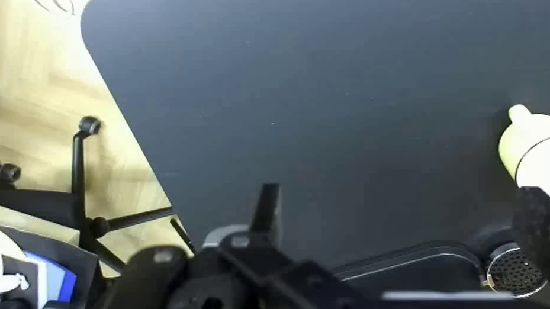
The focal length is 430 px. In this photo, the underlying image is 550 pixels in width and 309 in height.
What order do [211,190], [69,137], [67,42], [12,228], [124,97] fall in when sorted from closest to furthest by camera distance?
[124,97] < [211,190] < [12,228] < [67,42] < [69,137]

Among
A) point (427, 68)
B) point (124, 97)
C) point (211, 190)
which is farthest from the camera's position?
point (211, 190)

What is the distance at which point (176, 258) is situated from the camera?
11.0cm

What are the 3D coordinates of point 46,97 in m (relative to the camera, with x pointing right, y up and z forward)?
(-0.742, 0.188, 1.507)

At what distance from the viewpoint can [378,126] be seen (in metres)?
0.579

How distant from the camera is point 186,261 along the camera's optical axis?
0.111 metres

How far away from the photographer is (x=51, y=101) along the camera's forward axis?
4.953 feet

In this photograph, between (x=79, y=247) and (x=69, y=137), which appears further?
(x=69, y=137)

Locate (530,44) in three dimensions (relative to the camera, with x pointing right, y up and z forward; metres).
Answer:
(0.311, 0.135, 0.501)

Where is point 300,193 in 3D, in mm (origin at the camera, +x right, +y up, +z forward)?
(39, -58, 644)

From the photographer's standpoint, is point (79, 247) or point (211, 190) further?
point (79, 247)

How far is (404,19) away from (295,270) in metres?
0.485

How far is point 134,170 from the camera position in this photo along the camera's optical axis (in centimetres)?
156.8

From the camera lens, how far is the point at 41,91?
1502mm

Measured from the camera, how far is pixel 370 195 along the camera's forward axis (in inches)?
24.66

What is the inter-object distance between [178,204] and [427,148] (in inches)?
15.09

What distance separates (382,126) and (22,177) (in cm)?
150.7

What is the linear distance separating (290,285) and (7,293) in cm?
127.0

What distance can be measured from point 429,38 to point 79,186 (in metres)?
1.290

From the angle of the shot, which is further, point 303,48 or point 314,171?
point 314,171

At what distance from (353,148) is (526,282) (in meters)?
0.341

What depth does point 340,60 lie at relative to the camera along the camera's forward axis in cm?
54.9

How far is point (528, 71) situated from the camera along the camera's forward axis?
0.515 meters
